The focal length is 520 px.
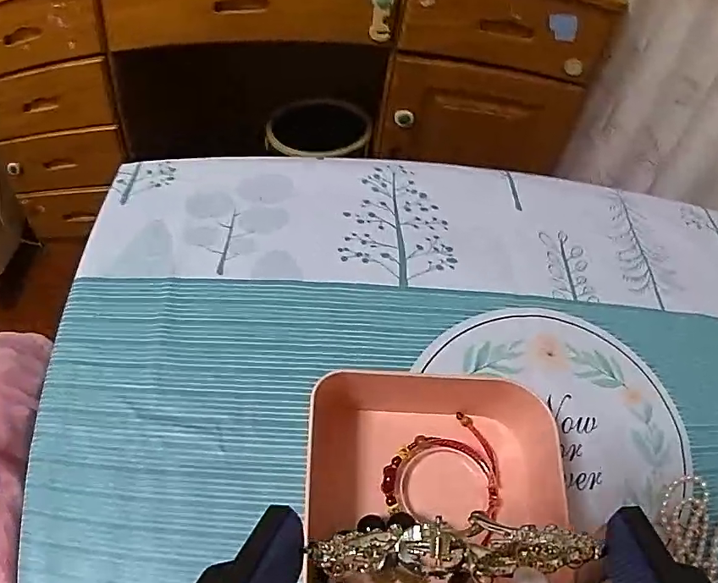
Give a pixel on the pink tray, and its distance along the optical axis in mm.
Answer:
(334, 452), 273 mm

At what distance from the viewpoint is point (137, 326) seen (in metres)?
0.328

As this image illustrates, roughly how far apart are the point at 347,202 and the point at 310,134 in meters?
0.824

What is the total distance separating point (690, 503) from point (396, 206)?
0.307 metres

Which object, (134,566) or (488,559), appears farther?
(134,566)

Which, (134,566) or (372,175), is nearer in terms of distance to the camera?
(134,566)

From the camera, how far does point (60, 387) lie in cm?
29.8

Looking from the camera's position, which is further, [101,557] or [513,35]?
[513,35]

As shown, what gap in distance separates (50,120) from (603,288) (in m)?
1.006

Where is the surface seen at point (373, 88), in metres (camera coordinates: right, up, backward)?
(0.015, 0.354, -0.857)

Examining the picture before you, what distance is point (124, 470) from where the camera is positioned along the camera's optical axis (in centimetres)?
27.0

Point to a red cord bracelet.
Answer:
(444, 477)

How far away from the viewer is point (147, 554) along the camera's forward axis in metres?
0.242

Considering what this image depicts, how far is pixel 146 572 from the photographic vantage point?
23.6 cm

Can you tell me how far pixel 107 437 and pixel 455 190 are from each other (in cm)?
31.9

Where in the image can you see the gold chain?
(452,553)

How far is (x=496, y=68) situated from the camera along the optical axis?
0.803 m

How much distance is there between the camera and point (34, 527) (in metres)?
0.243

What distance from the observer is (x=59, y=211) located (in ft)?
3.490

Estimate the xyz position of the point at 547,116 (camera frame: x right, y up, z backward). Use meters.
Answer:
(0.324, 0.329, -0.865)
